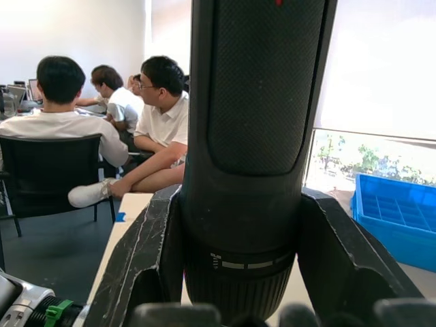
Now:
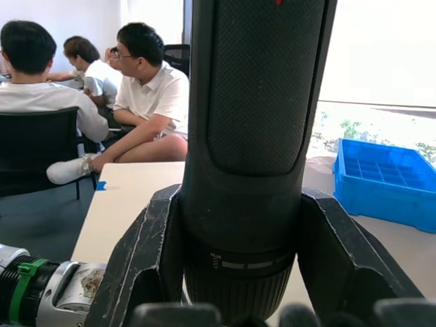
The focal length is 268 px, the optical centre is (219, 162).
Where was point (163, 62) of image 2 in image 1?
[183, 92]
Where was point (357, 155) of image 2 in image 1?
[376, 192]
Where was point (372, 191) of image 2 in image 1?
[391, 233]
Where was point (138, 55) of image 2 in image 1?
[160, 86]
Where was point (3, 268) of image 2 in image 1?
[31, 309]
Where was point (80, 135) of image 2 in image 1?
[101, 160]
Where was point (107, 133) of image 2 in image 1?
[127, 158]
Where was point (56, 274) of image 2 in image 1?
[80, 318]
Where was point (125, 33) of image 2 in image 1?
[148, 65]
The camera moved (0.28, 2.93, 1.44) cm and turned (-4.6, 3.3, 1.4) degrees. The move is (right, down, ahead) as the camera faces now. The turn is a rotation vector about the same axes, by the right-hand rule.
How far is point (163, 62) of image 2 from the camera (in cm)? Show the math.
Same point in image 1: (183, 92)
Lens distortion: small
Corrected for the turn = (183, 92) rotated by (4.6, -3.3, -1.4) degrees = (164, 69)
Shift in y = 69 - 62 = 7 px, too small to triangulate
Depth by eye ≈ 132.1 cm
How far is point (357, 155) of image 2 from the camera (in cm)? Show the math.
Same point in image 1: (376, 192)
Lens distortion: small
Corrected for the turn = (376, 192) rotated by (4.6, -3.3, -1.4) degrees = (356, 166)
Shift in y = 166 - 155 = 11 px
Pixels from centre = 166 - 162 = 4 px
Depth = (focal length · move down - pixels from centre · move ahead) / shift = (268 · 2.93 - 4 · 1.44) / 11 = (785.24 - 5.76) / 11 = 779.48 / 11 = 70.9 cm
